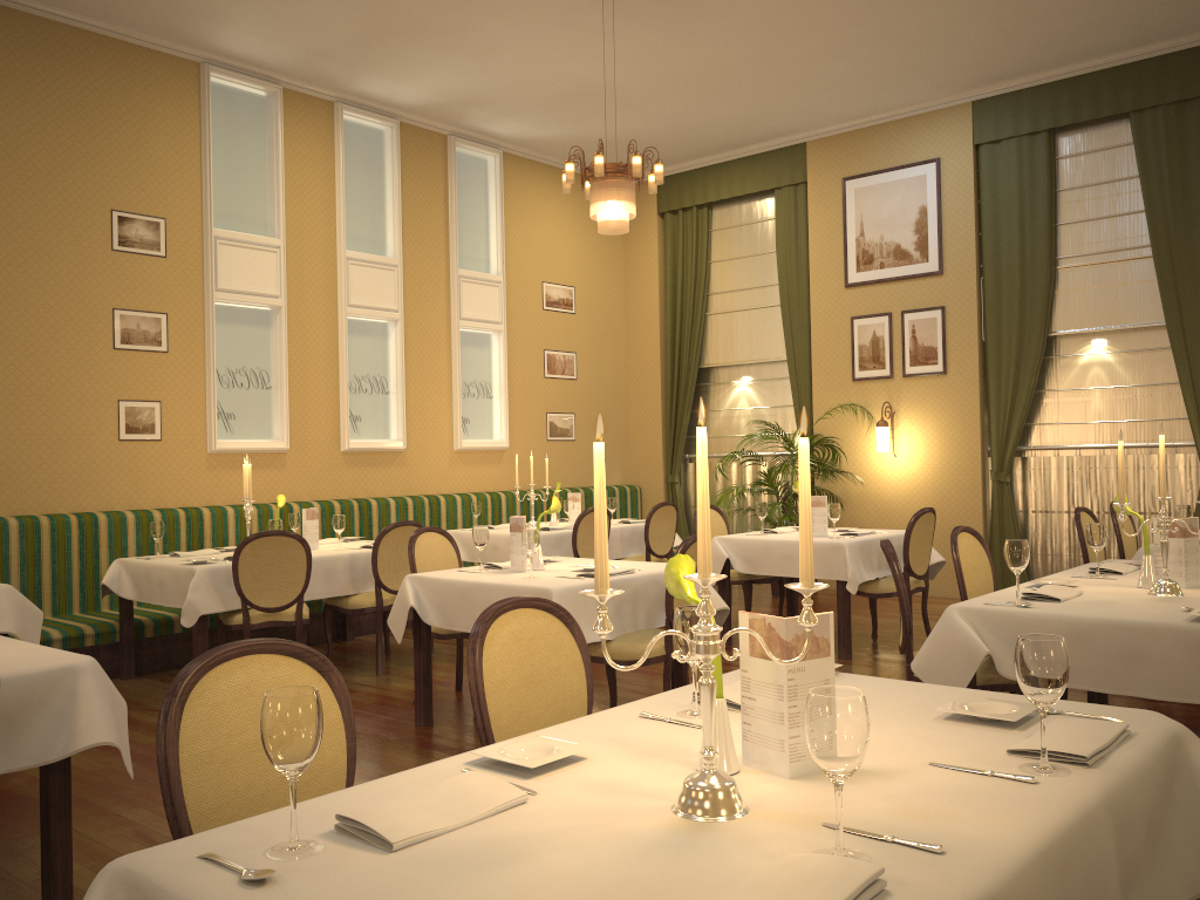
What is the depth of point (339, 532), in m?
6.779
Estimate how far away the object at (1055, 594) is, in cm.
388.6
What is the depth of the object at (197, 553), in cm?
666.1
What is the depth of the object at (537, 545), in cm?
528.9
